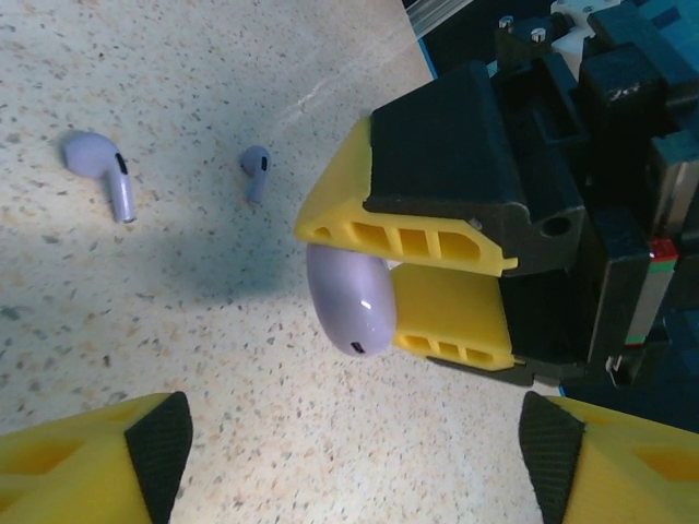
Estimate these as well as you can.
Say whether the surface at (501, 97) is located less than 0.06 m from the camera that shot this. No
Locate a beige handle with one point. Not in frame
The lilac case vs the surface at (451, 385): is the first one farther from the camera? No
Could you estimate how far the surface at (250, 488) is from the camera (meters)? About 0.157 m
